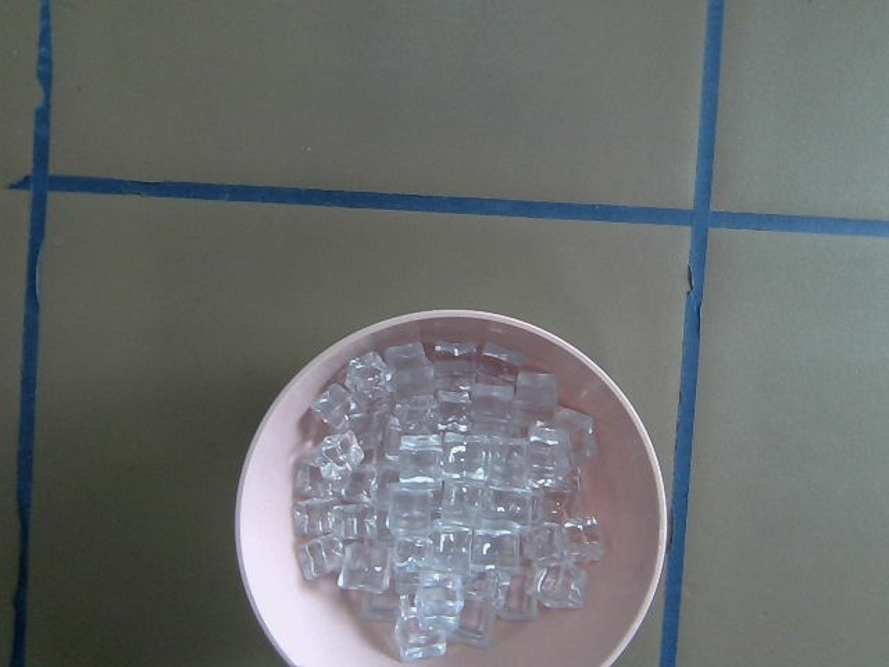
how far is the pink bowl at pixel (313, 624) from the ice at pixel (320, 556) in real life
33 mm.
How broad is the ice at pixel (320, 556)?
24 mm.
